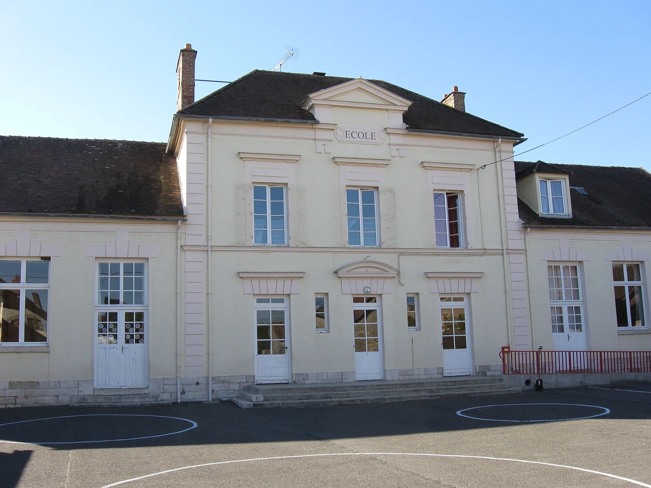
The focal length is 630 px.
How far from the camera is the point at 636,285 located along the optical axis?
64.1 feet

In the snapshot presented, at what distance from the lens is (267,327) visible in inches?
633

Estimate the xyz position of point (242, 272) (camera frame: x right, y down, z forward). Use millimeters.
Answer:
(-2102, 714, 15883)

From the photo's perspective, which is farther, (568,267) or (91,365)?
(568,267)

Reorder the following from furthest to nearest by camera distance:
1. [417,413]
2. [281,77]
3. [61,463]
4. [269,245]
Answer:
[281,77], [269,245], [417,413], [61,463]

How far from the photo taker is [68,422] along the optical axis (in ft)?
39.1

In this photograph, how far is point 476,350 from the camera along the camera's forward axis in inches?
683

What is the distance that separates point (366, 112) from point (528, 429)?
33.7ft

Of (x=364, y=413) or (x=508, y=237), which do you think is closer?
(x=364, y=413)

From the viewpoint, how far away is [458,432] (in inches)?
396

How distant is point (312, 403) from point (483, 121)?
10.5 metres

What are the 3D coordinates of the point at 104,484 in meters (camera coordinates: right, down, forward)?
(-2.46, 2.68, 6.96)

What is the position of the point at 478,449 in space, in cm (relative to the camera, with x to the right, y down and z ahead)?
(209, 281, 854)

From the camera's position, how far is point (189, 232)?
15734mm

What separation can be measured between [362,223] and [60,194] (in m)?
7.80

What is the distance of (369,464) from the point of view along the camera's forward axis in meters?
7.80

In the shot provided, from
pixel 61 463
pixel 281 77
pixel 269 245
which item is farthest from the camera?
pixel 281 77

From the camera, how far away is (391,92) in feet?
58.3

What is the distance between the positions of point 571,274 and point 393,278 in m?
5.91

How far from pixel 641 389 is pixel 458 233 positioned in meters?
6.15

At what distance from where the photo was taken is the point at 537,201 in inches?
762

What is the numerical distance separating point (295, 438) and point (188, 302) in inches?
255

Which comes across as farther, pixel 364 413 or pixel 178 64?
pixel 178 64
